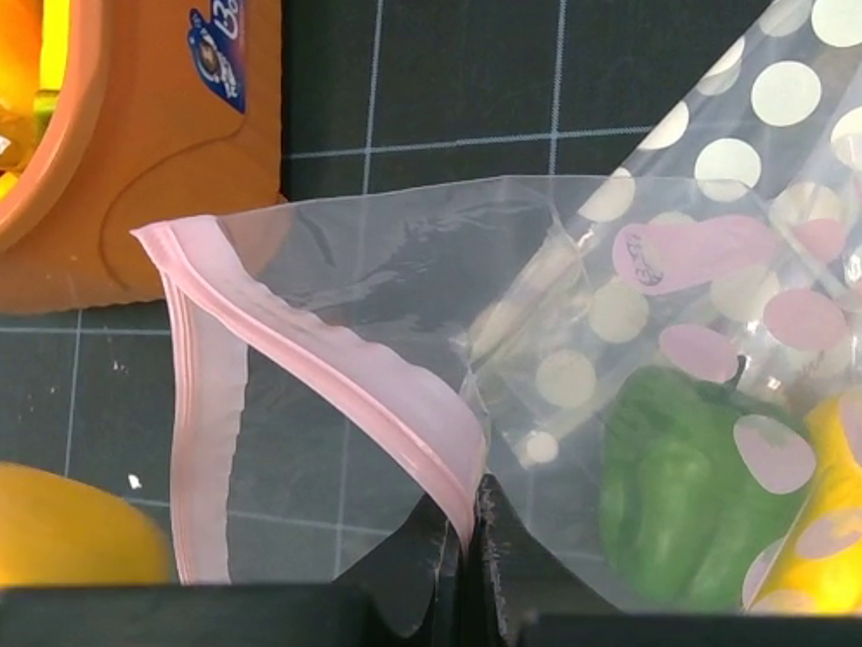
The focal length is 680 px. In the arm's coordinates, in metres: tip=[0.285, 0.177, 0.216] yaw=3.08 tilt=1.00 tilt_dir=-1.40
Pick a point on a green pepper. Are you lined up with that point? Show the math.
Green pepper: pixel (685, 514)
Going straight down, the gripper lands at: (600, 480)
Offset right in the image ~ 0.041 m
Offset up in the image ~ -0.012 m
Image right, in the arm's axes = (cos(yaw), sin(yaw)) = (cos(3.08), sin(3.08)) = (-0.998, 0.062)
Image up, in the arm's axes = (-sin(yaw), cos(yaw)) = (-0.062, -0.998)
Move = offset right * image right + offset up * image up = 0.041 * (-0.998, 0.062) + (-0.012) * (-0.062, -0.998) = (-0.040, 0.015) m
Goal = tip + move = (0.285, 0.177) + (-0.040, 0.015) = (0.245, 0.192) m
Distance to move = sqrt((-0.040)**2 + 0.015**2) = 0.043 m
Lined up (within 0.02 m)? 0.043 >= 0.02, so no
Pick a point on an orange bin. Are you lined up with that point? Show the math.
Orange bin: pixel (141, 148)
Going straight down, the gripper lands at: (600, 480)
Offset right in the image ~ -0.166 m
Offset up in the image ~ 0.133 m
Image right, in the arm's axes = (cos(yaw), sin(yaw)) = (cos(3.08), sin(3.08)) = (-0.998, 0.062)
Image up, in the arm's axes = (-sin(yaw), cos(yaw)) = (-0.062, -0.998)
Move = offset right * image right + offset up * image up = -0.166 * (-0.998, 0.062) + 0.133 * (-0.062, -0.998) = (0.157, -0.143) m
Goal = tip + move = (0.285, 0.177) + (0.157, -0.143) = (0.442, 0.034) m
Distance to move = sqrt(0.157**2 + (-0.143)**2) = 0.212 m
Lined up (within 0.02 m)? 0.212 >= 0.02, so no
